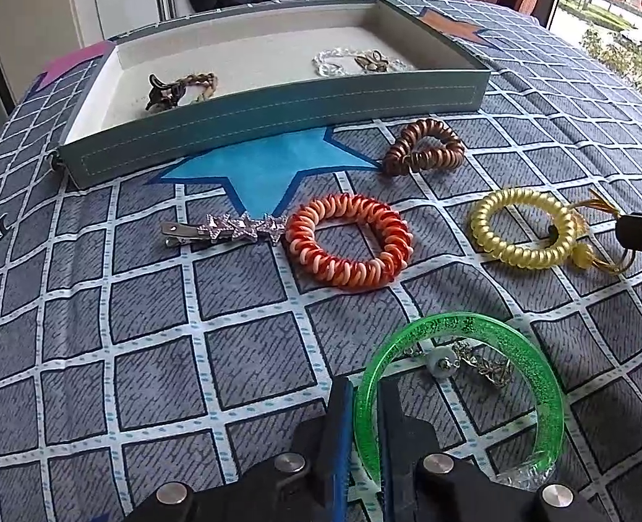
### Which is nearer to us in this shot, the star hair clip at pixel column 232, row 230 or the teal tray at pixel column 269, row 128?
the star hair clip

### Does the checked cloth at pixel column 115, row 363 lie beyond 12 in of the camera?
no

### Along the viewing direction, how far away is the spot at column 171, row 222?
around 0.187 m

